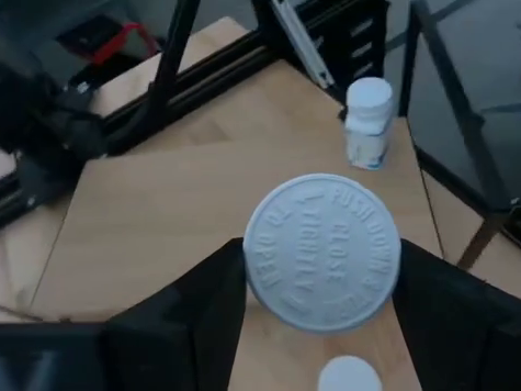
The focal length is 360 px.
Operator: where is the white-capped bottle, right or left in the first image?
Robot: right
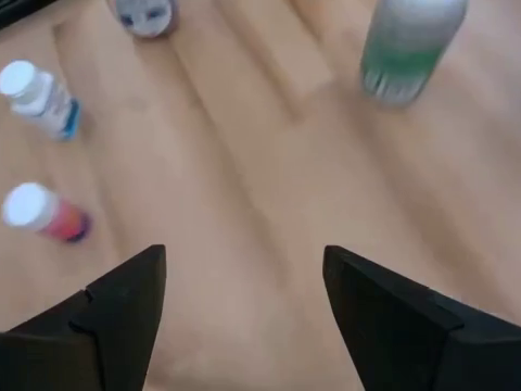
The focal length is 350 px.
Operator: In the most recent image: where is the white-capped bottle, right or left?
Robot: left
